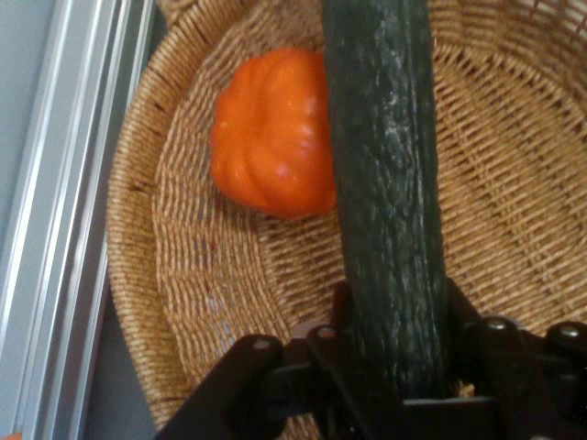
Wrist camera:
Point to the orange pumpkin, then give the depth in centimetres. column 271, row 133, 24.5 cm
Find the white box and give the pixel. I can't answer that: there isn't a white box in the photo.
